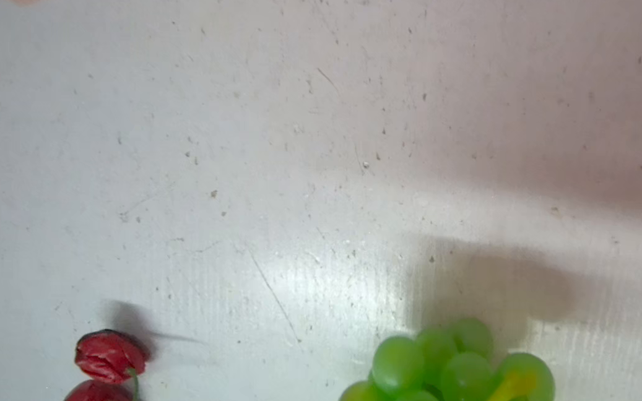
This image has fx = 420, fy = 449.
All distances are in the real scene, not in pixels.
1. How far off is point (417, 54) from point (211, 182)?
About 10.7 cm.
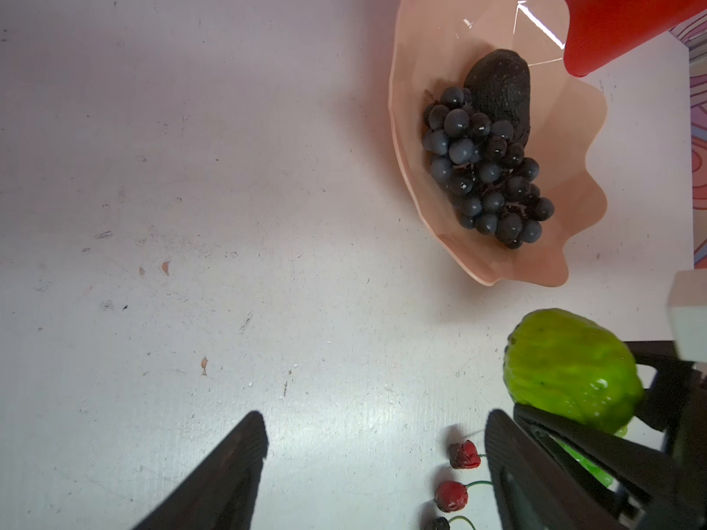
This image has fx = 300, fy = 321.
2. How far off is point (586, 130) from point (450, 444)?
About 32.3 cm.
